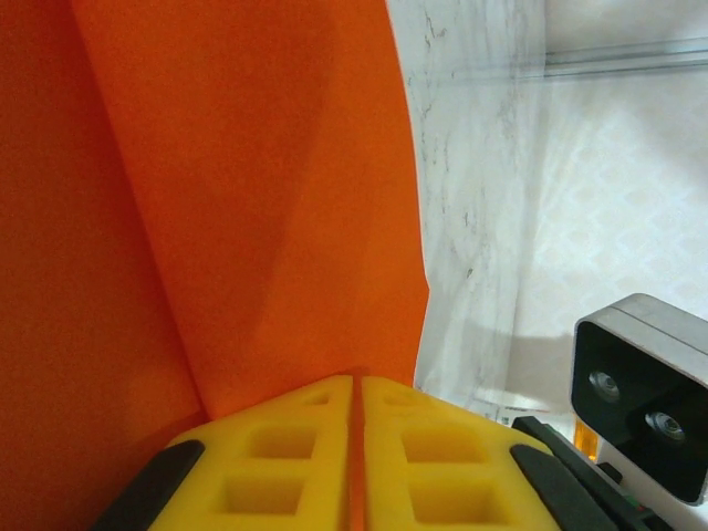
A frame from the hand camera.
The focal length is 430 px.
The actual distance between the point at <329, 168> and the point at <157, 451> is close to 5.4 cm.
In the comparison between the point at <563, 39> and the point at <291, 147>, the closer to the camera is the point at <291, 147>.
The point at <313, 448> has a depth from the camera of 6.4 cm.
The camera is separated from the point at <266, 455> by 7.1 cm.
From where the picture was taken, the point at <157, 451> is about 6.3 cm away.
